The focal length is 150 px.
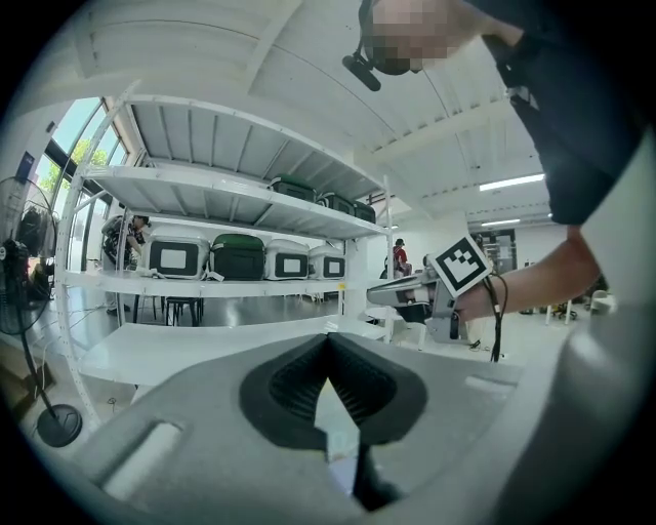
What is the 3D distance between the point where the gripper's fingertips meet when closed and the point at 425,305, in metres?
0.19

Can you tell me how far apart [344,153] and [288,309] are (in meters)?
3.18

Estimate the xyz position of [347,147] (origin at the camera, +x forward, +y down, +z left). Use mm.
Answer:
(1806, -1480, -296)

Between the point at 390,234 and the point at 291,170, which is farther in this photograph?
the point at 390,234

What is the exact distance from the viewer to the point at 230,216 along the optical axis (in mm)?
946

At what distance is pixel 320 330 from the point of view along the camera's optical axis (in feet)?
3.74

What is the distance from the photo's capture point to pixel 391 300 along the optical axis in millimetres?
228

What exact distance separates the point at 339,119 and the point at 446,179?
8.155 ft

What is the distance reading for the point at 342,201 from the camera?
3.572ft

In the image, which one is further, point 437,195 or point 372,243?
point 372,243

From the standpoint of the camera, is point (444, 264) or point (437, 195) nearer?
point (444, 264)

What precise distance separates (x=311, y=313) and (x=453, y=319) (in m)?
3.23

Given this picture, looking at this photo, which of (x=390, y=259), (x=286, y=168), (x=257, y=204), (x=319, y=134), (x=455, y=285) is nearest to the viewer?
(x=455, y=285)

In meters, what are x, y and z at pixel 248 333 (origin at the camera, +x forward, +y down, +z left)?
(0.943, 0.525, 0.533)

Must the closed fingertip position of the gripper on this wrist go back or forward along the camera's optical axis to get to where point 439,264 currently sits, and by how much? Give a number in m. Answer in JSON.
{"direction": "forward", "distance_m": 0.066}

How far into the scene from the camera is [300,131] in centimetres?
139.4

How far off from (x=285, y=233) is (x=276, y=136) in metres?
0.76

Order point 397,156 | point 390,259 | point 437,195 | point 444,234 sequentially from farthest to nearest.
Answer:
point 444,234
point 437,195
point 397,156
point 390,259

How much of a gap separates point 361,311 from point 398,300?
1589mm

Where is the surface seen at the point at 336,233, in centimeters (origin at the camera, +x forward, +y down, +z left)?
(139.3, -22.3, -9.8)

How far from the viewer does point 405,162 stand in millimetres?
2233

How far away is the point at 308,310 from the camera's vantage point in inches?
133.36

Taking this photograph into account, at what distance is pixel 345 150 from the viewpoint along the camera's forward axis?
1780 mm

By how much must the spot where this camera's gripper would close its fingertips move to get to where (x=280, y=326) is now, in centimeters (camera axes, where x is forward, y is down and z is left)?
(104.6, 49.9, 37.2)

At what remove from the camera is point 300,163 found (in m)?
1.00

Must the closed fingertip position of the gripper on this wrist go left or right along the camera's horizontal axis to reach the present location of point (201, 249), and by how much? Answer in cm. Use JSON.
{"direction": "left", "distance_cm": 58.1}

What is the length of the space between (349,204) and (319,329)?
1.01 meters
